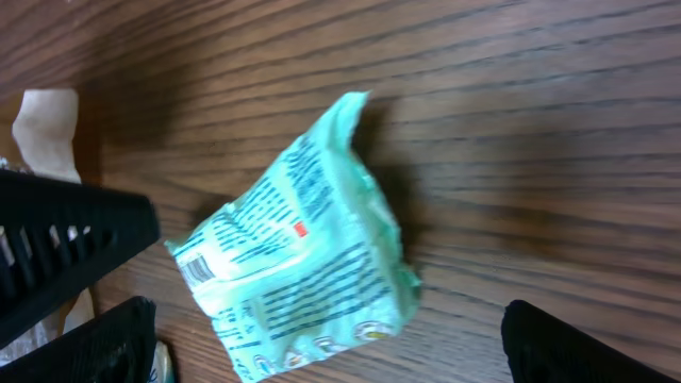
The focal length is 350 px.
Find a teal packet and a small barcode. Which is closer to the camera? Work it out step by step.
Teal packet: pixel (301, 281), depth ~ 12.2 cm
Small barcode: pixel (197, 272), depth ~ 14.6 cm
Compare the depths: 12.2 < 14.6
Answer: teal packet
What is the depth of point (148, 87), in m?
0.18
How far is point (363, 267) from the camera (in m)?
0.10
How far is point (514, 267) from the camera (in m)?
0.12
